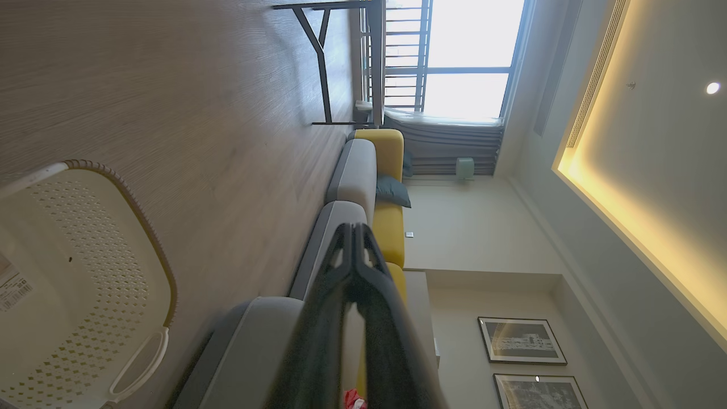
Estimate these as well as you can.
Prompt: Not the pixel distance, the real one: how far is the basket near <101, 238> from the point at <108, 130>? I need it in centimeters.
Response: roughly 21.2 cm

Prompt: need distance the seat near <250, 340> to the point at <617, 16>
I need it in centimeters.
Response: roughly 329.9 cm

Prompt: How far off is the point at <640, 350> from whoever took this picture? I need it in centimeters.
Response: roughly 181.2 cm

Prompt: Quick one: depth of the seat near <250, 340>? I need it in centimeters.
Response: roughly 67.8 cm

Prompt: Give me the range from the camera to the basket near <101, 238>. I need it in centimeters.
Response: roughly 40.8 cm

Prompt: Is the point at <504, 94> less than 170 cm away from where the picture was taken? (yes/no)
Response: no

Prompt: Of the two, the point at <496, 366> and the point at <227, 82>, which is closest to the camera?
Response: the point at <227, 82>

